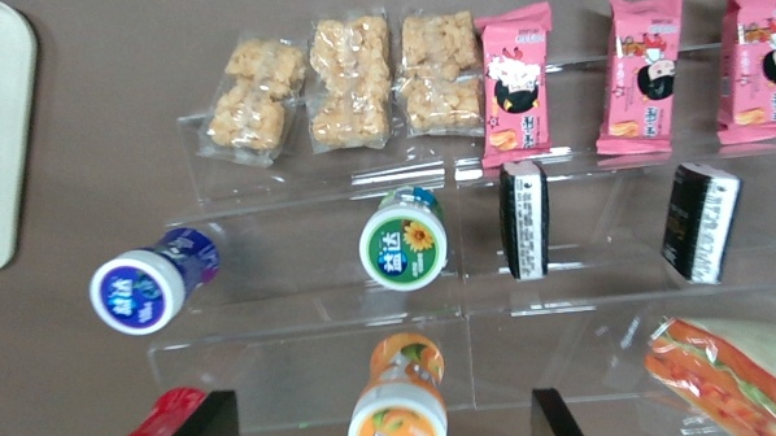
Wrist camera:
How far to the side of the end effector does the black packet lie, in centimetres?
Right 7.9 cm

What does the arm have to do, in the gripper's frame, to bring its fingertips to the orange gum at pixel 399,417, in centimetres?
Left 0.3 cm, down 6.9 cm, forward 11.2 cm

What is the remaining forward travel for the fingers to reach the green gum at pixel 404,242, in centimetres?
16.5 cm

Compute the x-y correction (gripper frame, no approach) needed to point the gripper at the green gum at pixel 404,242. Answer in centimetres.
Left 0.2 cm, up 2.0 cm

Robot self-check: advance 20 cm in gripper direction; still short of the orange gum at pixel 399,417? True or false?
False

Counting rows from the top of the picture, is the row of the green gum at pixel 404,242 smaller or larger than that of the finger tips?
Smaller

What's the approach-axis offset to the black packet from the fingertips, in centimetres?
19.0 cm

